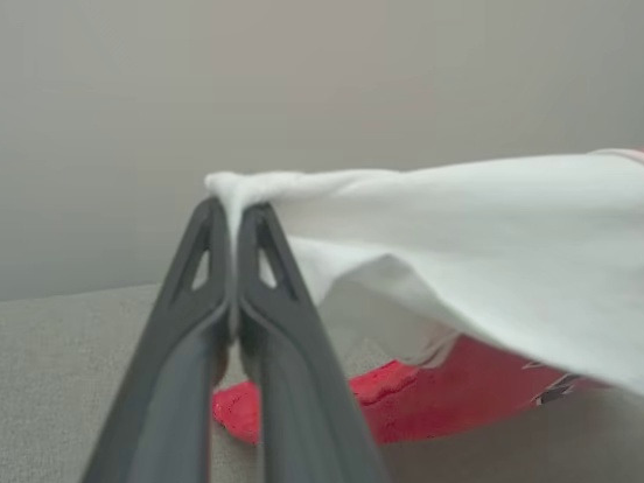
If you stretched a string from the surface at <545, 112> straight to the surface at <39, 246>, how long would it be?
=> About 69 cm.
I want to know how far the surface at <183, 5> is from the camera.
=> Looks like 57 cm.
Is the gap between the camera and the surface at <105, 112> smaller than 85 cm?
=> yep
